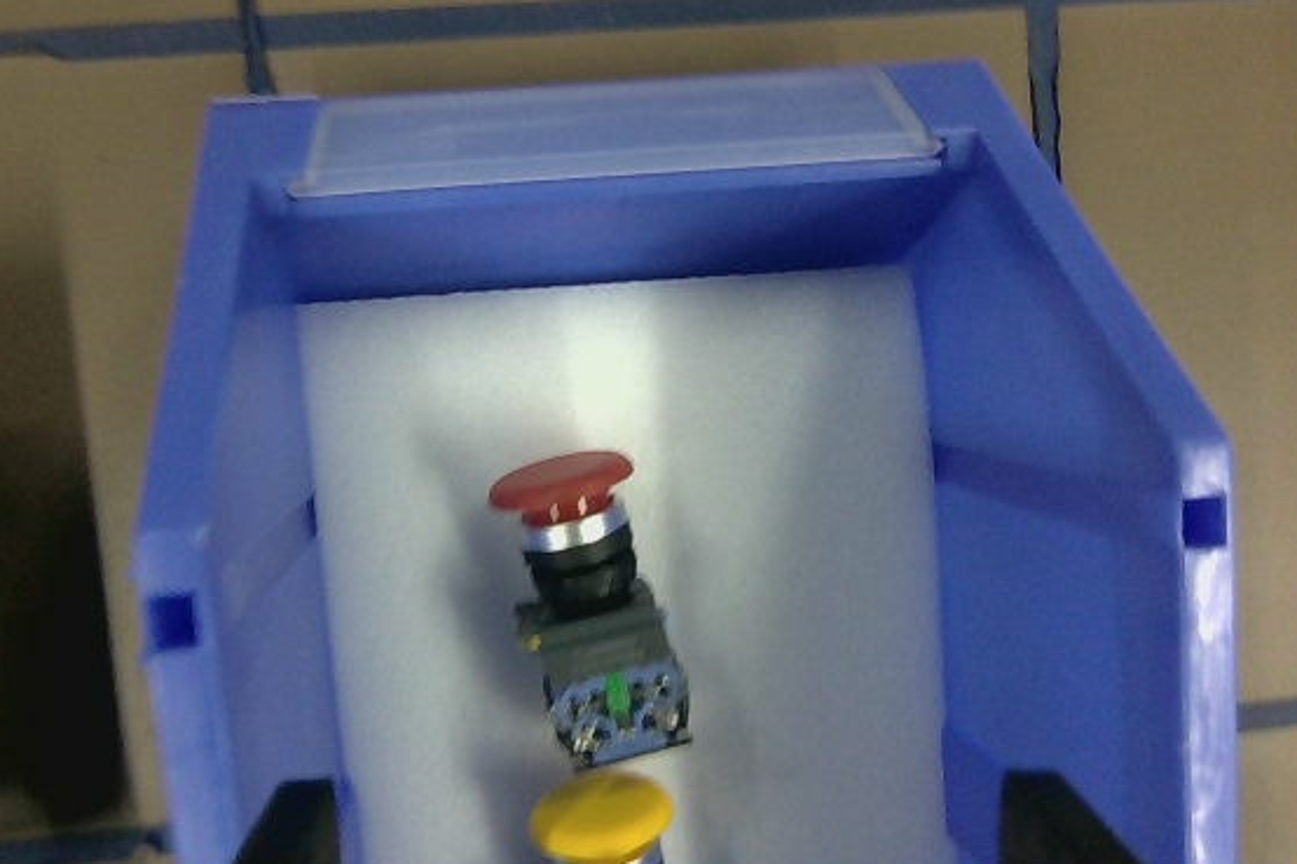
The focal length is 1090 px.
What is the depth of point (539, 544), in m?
0.269
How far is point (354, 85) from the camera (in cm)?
31.5
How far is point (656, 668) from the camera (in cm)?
26.8
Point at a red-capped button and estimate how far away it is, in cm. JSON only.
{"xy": [560, 490], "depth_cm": 26.5}
